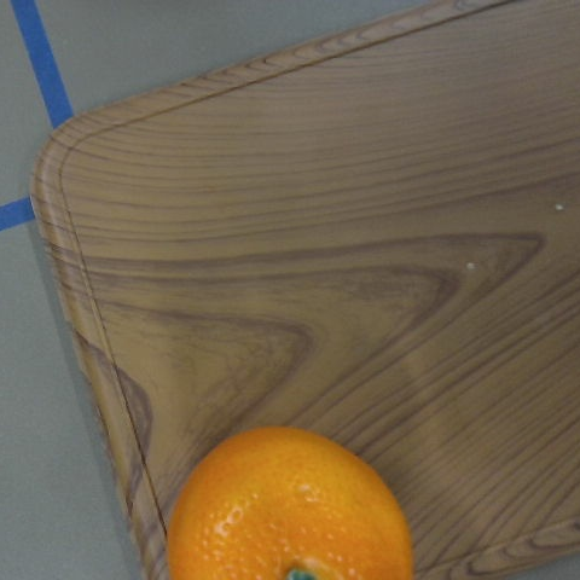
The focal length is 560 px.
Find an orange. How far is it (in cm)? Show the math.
Location: (278, 504)
Opposite edges: (177, 503), (396, 503)
Size in the image = 396 - 177 = 219 px
Real size ≈ 6.6 cm
Distance = focal length * real size / size in the image = 560 * 6.6 / 219 = 16.9 cm
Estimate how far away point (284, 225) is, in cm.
21.8
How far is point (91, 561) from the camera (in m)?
0.214
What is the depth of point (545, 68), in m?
0.224
